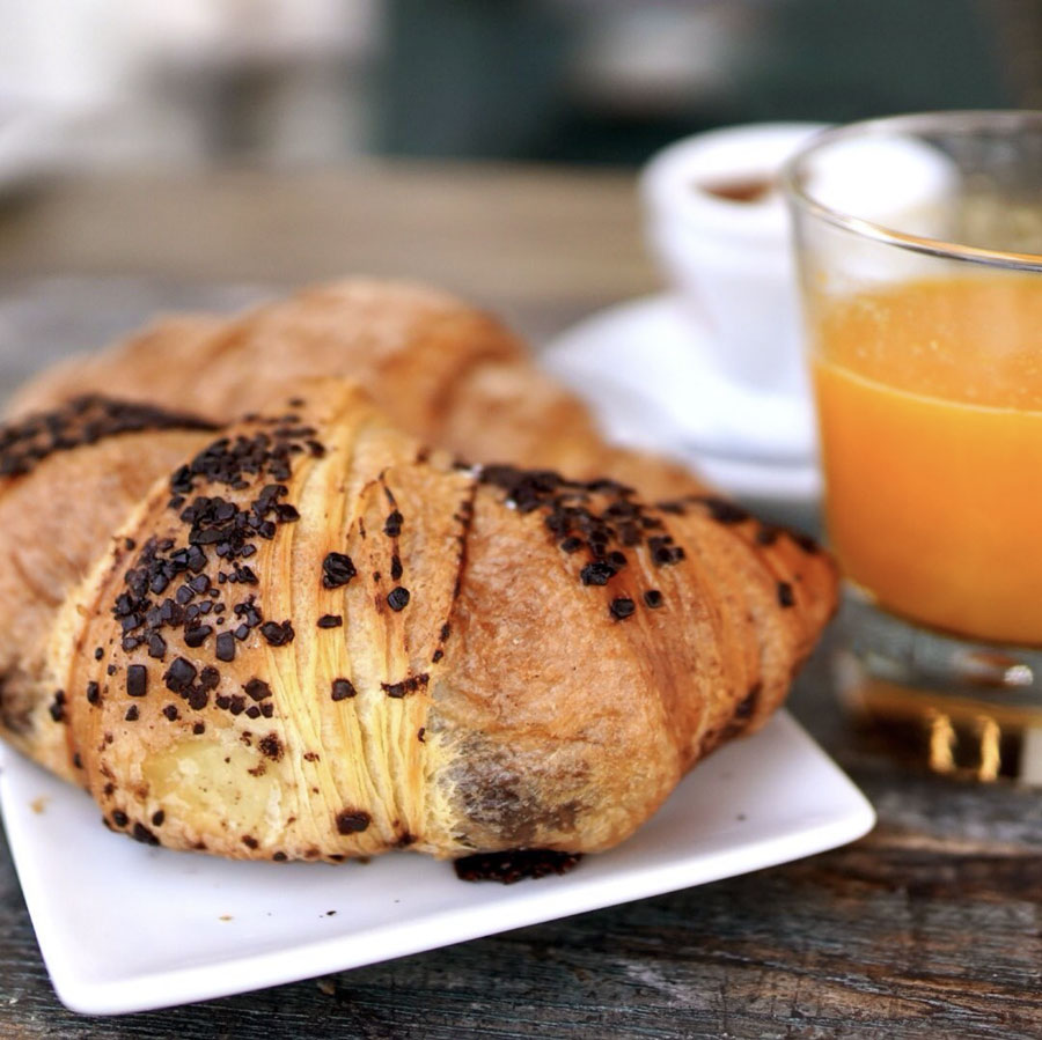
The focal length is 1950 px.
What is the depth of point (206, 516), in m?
0.302
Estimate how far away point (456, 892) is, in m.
0.299
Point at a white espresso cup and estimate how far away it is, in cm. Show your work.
Pixel: (754, 234)
Edges: (677, 299), (909, 139)
Span in pixels = sqrt((909 - 677)^2 + (299 - 139)^2) = 282 px
Physical span ≈ 6.3 cm
Depth = focal length * physical span / span in pixels = 1950 * 6.3 / 282 = 43.6 cm
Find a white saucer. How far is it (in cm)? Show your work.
Pixel: (687, 400)
Edges: (566, 331), (819, 484)
Span in pixels = sqrt((819 - 566)^2 + (484 - 331)^2) = 296 px
Physical span ≈ 6.6 cm
Depth = focal length * physical span / span in pixels = 1950 * 6.6 / 296 = 43.5 cm
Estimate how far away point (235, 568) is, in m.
0.297
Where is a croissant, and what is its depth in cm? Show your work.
Pixel: (387, 359)
Edges: (26, 386), (702, 488)
Span in pixels = sqrt((702 - 26)^2 + (488 - 386)^2) = 684 px
Physical span ≈ 13.3 cm
Depth = focal length * physical span / span in pixels = 1950 * 13.3 / 684 = 37.9 cm
